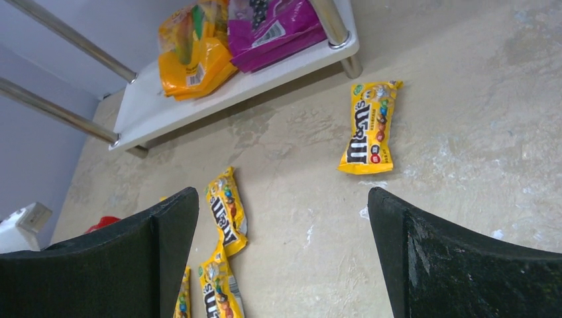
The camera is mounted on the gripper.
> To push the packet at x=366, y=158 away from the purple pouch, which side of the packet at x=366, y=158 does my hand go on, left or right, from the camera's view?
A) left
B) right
A) left
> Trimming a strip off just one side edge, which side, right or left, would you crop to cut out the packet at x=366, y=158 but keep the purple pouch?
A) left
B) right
B) right
